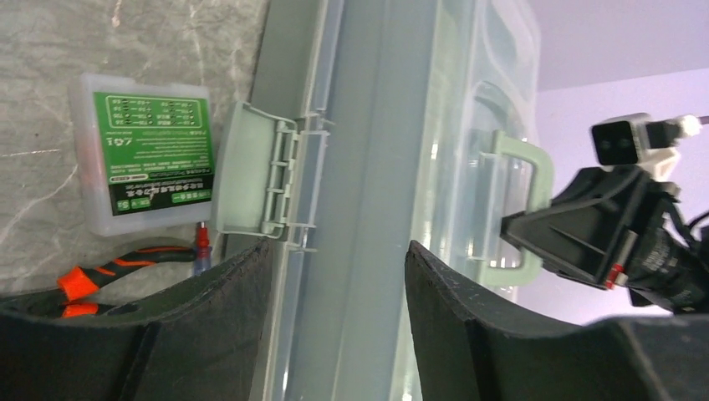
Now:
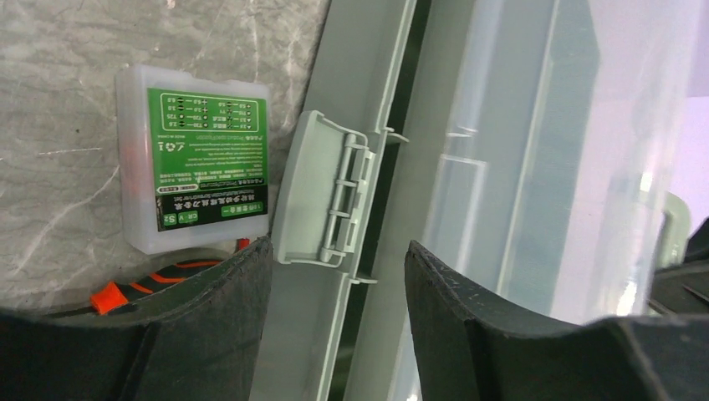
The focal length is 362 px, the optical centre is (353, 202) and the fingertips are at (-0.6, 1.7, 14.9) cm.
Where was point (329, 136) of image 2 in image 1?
[260, 124]
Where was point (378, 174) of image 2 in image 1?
[310, 154]
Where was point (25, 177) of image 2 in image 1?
out of view
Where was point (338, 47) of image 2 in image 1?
[273, 51]
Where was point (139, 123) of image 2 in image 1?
[88, 122]
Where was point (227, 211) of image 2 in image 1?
[178, 198]
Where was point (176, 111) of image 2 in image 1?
[122, 111]
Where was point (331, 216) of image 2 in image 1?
[269, 193]
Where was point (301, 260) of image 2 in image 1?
[242, 232]
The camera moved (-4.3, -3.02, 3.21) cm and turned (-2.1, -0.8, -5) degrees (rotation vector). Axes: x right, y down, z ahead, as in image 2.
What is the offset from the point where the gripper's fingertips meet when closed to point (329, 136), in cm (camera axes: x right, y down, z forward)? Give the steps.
In image 1: (260, 124)
Lens distortion: small
Corrected for the turn = (260, 124) rotated by (2.1, 0.8, 5) degrees = (272, 103)
Shift in x = 272 - 329 = -57 px
Pixels from centre = 272 - 353 = -81 px
Depth = (focal length · move right - pixels from centre · move ahead) / shift = (362 · (-4.3) - (-81) · 3.21) / (-57) = (-1556.6 - (-260.01)) / (-57) = -1296.59 / (-57) = 22.7 cm
Right of the camera = (x - centre x) · depth / focal length = (329 - 353) · 22.7 / 362 = -1.5 cm
Down from the camera = (y - centre y) · depth / focal length = (136 - 202) · 22.7 / 362 = -4.1 cm
From the fingertips = (right, down, depth) - fingertips = (-1.5, -4.1, 22.7) - (-0.6, 1.7, 14.9) = (-0.9, -5.8, 7.8) cm
Between the fingers? no
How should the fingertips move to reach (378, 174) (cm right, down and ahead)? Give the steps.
In image 1: (310, 154)
Lens distortion: small
Corrected for the turn = (310, 154) rotated by (2.1, 0.8, 5) degrees = (320, 137)
Shift in x = 320 - 378 = -58 px
Pixels from centre = 320 - 353 = -33 px
Depth = (focal length · move right - pixels from centre · move ahead) / shift = (362 · (-4.3) - (-33) · 3.21) / (-58) = (-1556.6 - (-105.93)) / (-58) = -1450.67 / (-58) = 25.0 cm
Right of the camera = (x - centre x) · depth / focal length = (378 - 353) · 25.0 / 362 = 1.7 cm
Down from the camera = (y - centre y) · depth / focal length = (174 - 202) · 25.0 / 362 = -1.9 cm
From the fingertips = (right, down, depth) - fingertips = (1.7, -1.9, 25.0) - (-0.6, 1.7, 14.9) = (2.3, -3.6, 10.1) cm
Between the fingers? no
